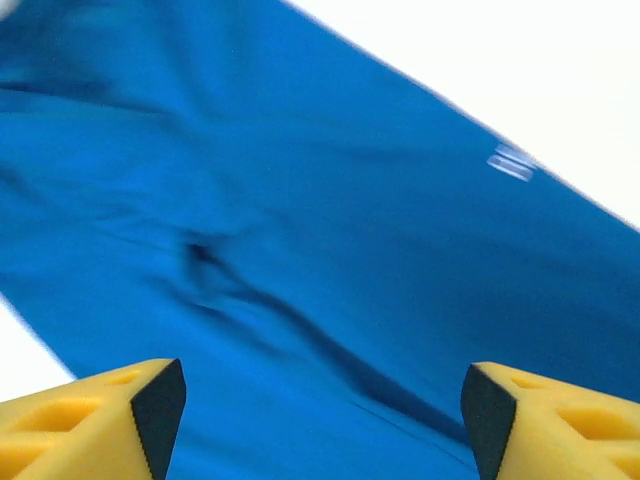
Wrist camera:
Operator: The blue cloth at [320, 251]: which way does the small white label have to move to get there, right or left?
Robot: left
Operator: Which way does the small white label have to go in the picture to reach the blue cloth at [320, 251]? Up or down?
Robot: down
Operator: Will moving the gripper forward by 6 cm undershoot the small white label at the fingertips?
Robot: Yes.
